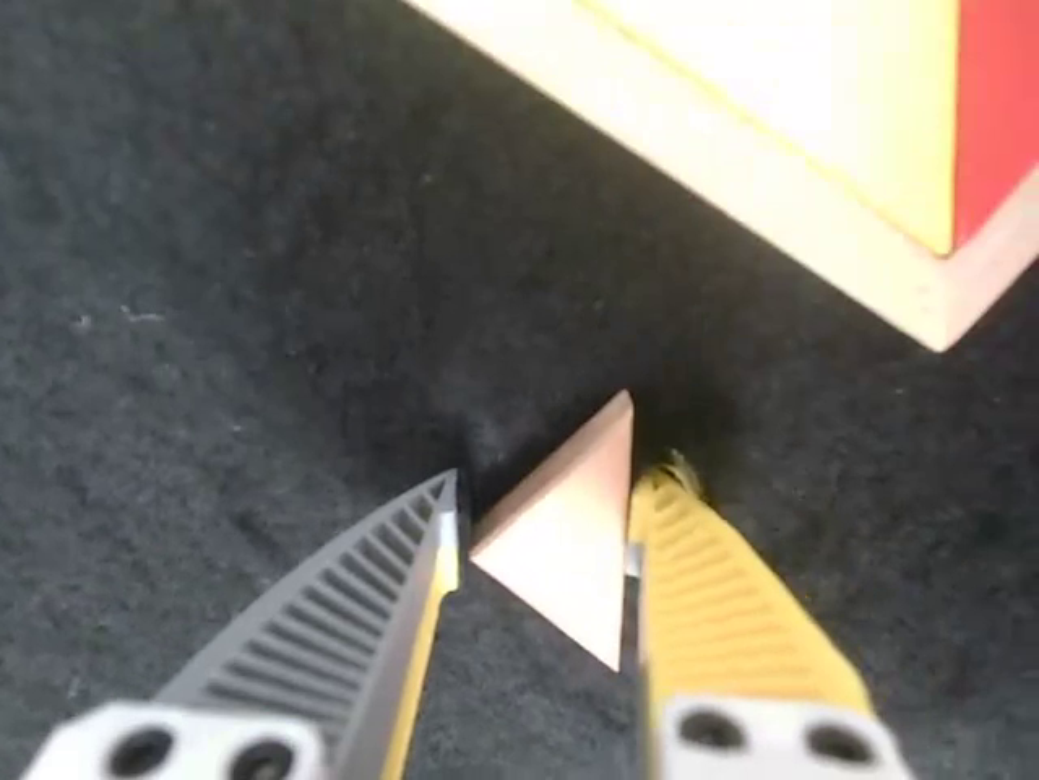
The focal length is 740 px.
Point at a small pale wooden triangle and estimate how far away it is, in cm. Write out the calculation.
Location: (560, 561)
Edge pixels: (481, 522), (625, 530)
Apparent size = sqrt((625 - 481)^2 + (530 - 522)^2) = 144 px
True size ≈ 2.3 cm
Distance = focal length * true size / apparent size = 740 * 2.3 / 144 = 11.8 cm
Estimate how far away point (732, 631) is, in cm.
8.7
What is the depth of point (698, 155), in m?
0.093
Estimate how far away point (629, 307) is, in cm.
10.5
